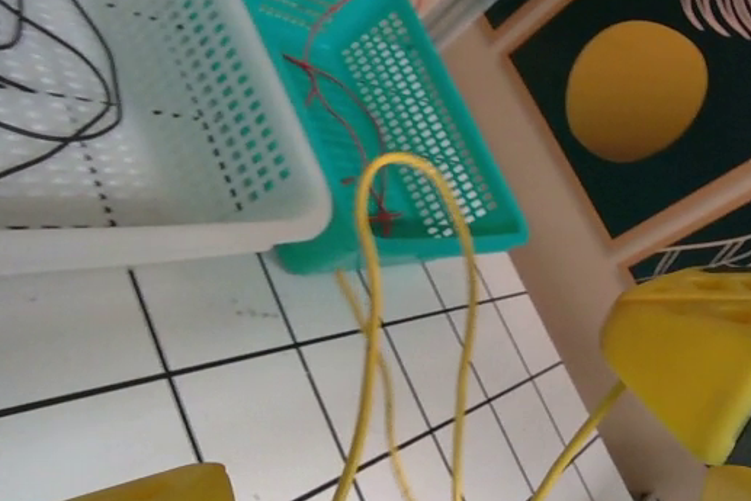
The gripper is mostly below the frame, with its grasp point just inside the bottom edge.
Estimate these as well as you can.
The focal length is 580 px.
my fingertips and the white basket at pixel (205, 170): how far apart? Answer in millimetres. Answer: About 355 millimetres
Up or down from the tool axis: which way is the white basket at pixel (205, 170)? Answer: Down
